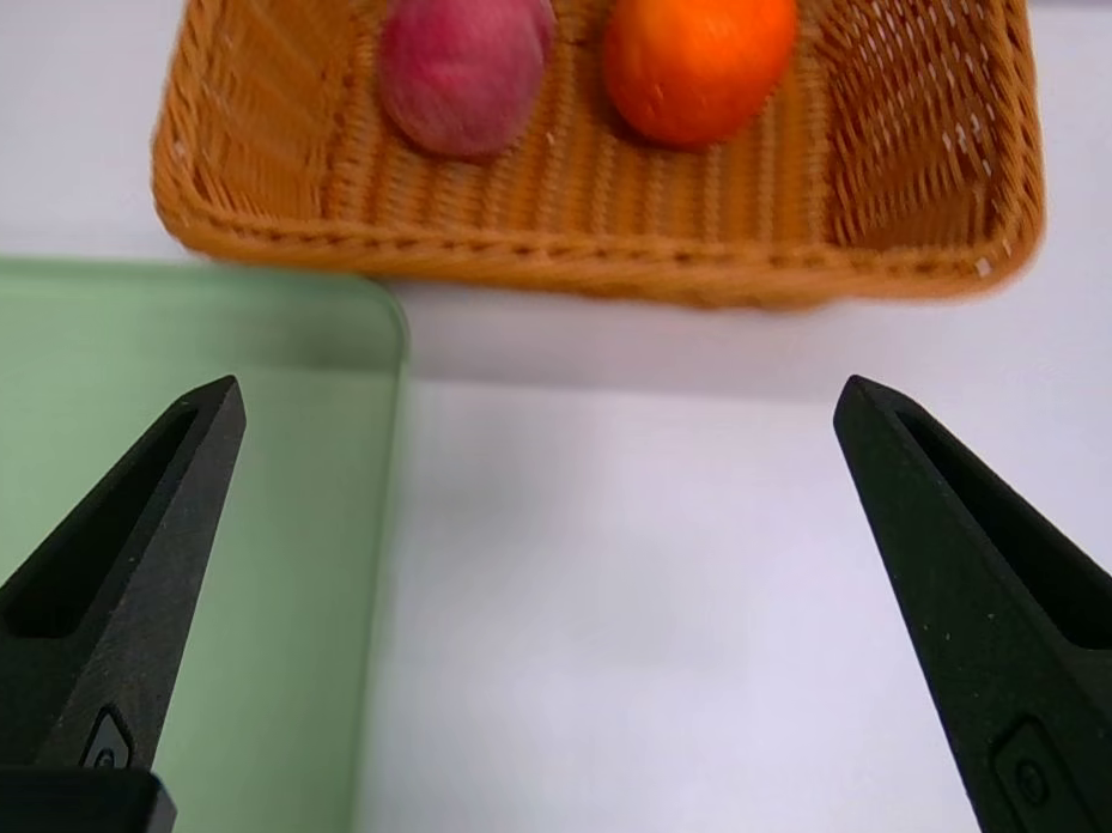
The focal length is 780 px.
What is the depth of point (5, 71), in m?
0.411
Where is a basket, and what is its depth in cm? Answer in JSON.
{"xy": [870, 199], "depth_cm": 31.4}
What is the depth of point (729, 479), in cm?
32.3
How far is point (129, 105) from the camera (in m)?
0.400
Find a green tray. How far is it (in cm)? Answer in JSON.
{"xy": [2, 366], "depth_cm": 35.0}
